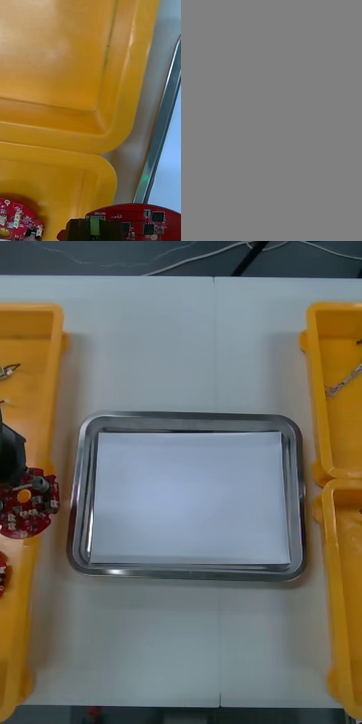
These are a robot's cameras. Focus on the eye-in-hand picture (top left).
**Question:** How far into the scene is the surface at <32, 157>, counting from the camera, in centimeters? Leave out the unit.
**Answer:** 15.8

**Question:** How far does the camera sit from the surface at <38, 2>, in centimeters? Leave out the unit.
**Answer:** 19.2

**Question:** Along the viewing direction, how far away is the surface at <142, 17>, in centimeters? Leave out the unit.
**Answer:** 14.0

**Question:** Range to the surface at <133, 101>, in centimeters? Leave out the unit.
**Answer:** 15.3

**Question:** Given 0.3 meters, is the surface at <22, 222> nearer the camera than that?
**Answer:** yes

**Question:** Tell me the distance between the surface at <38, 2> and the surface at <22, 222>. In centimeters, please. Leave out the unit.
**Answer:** 22.5

